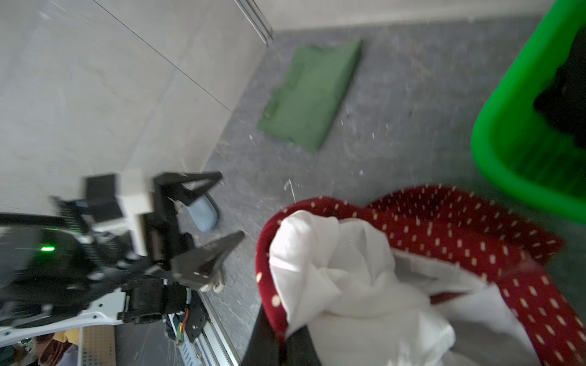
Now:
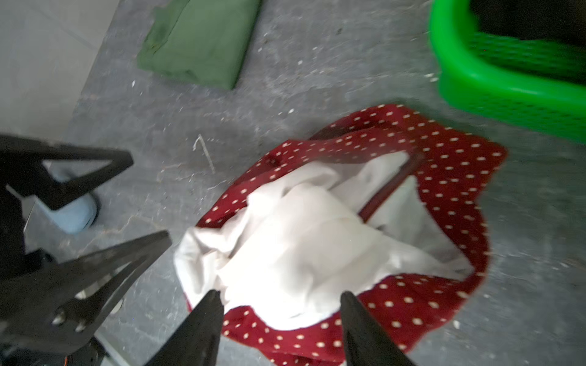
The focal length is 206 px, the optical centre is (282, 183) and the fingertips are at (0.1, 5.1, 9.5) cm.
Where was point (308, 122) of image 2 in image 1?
[374, 183]
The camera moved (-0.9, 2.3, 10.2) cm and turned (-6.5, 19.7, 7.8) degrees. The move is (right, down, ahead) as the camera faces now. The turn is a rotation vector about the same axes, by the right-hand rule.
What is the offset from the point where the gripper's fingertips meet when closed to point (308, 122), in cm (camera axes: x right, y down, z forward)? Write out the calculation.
In image 1: (374, 183)
Lens distortion: small, but non-square pixels can throw off triangulation
Depth by eye ≈ 27.9 cm
Right of the camera ≈ 3.5 cm
Down from the camera ≈ -7.7 cm
From the fingertips = (right, down, depth) − fingertips = (3.5, -7.7, 27.9) − (0.1, 5.1, 9.5) = (3.4, -12.8, 18.4) cm
If I closed now, would that point be between the fingertips? no
